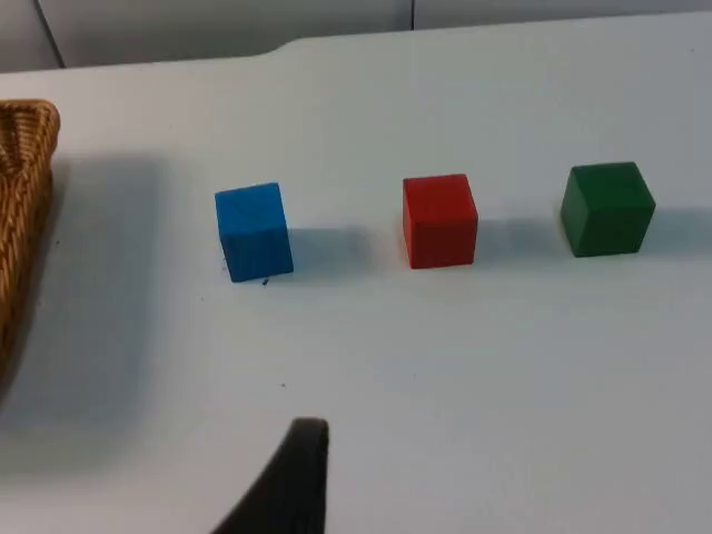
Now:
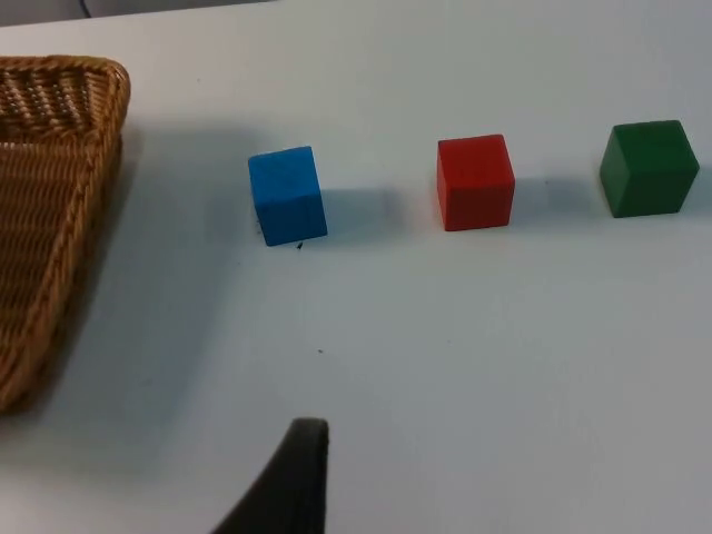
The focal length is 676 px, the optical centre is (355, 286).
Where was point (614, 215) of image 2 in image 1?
[575, 254]
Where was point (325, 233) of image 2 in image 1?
[291, 269]
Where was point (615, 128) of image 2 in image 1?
[573, 169]
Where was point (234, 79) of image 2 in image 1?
[203, 127]
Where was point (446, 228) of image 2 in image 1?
[412, 265]
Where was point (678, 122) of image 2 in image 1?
[633, 164]
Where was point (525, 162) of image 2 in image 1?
[489, 205]
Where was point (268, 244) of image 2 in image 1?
[233, 280]
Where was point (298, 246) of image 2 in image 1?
[264, 282]
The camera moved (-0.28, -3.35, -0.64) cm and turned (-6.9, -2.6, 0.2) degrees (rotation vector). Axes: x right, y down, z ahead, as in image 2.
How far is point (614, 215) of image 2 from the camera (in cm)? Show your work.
In image 1: (575, 254)
Lens distortion: small
With the camera's turn undone = (575, 254) rotated by (6.9, 2.6, -0.2) degrees = (612, 169)
Parallax in y = 169 − 215 = -46 px
Pixels from centre = 169 − 286 = -117 px
Depth = (focal length × move down − pixels from centre × move ahead) / parallax = (676 × (-3.35) − (-117) × (-0.64)) / (-46) = (-2264.6 − 74.88) / (-46) = -2339.48 / (-46) = 50.9 cm
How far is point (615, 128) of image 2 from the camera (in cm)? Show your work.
In image 1: (573, 169)
Lens distortion: small
With the camera's turn undone = (573, 169) rotated by (6.9, 2.6, -0.2) degrees = (614, 79)
Parallax in y = 79 − 128 = -49 px
Pixels from centre = 79 − 286 = -207 px
Depth = (focal length × move down − pixels from centre × move ahead) / parallax = (676 × (-3.35) − (-207) × (-0.64)) / (-49) = (-2264.6 − 132.48) / (-49) = -2397.08 / (-49) = 48.9 cm
